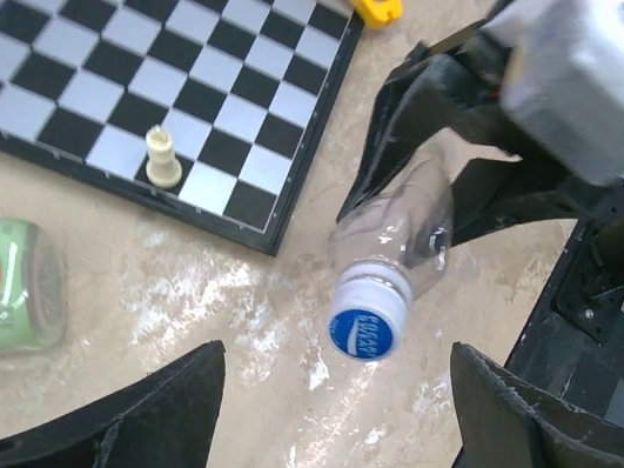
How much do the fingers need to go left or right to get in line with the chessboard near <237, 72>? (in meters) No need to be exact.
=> For the chessboard near <237, 72>: 0.10 meters to the left.
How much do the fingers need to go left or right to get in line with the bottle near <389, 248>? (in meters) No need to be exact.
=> For the bottle near <389, 248>: 0.02 meters to the right.
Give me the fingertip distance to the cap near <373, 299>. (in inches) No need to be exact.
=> About 1 inch from the cap near <373, 299>.
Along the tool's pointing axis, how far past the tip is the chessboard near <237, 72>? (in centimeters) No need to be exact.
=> Around 32 centimeters forward.
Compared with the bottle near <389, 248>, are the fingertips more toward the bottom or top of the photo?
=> The fingertips are closer to the bottom edge than the bottle near <389, 248>.
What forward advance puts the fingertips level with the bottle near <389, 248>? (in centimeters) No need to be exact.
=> The bottle near <389, 248>: 5 centimeters.
